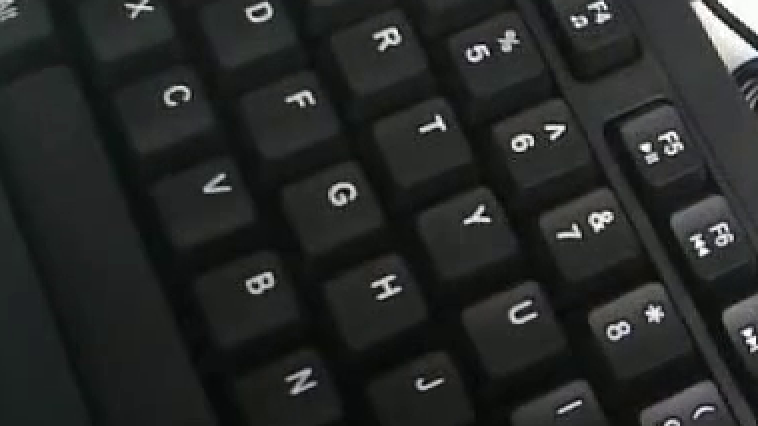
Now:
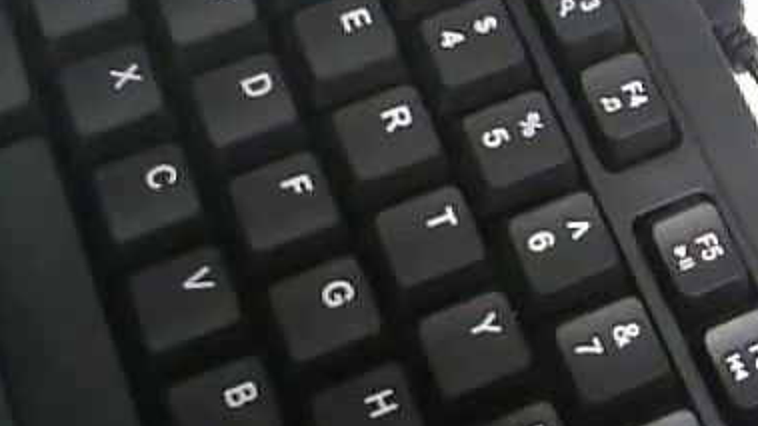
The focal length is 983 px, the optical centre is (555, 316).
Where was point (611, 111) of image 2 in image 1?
[579, 27]
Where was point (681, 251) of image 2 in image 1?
[646, 147]
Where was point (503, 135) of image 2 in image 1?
[483, 50]
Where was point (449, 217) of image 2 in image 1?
[438, 124]
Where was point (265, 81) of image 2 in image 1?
[266, 8]
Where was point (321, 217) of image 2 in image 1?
[323, 128]
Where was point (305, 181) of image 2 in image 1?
[307, 95]
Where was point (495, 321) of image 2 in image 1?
[484, 213]
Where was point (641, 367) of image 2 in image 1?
[614, 248]
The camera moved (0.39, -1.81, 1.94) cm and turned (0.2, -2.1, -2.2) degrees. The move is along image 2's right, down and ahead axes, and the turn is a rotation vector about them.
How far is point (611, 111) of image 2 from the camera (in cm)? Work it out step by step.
Same point in image 1: (579, 27)
Lens distortion: small
Without the rotation = (579, 27) rotated by (-0.2, 2.1, 2.2) degrees = (626, 32)
Parallax in y = 32 − 111 = -79 px
Pixels from centre = 32 − 316 = -284 px
Depth = (focal length × move down − pixels from centre × move ahead) ÷ parallax = (983 × (-1.81) − (-284) × 1.94) ÷ (-79) = (-1779.23 − (-550.96)) ÷ (-79) = -1228.27 ÷ (-79) = 15.5 cm
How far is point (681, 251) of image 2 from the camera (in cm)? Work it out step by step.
Same point in image 1: (646, 147)
Lens distortion: small
Without the rotation = (646, 147) rotated by (-0.2, 2.1, 2.2) degrees = (689, 154)
Parallax in y = 154 − 251 = -97 px
Pixels from centre = 154 − 316 = -162 px
Depth = (focal length × move down − pixels from centre × move ahead) ÷ parallax = (983 × (-1.81) − (-162) × 1.94) ÷ (-97) = (-1779.23 − (-314.28)) ÷ (-97) = -1464.95 ÷ (-97) = 15.1 cm
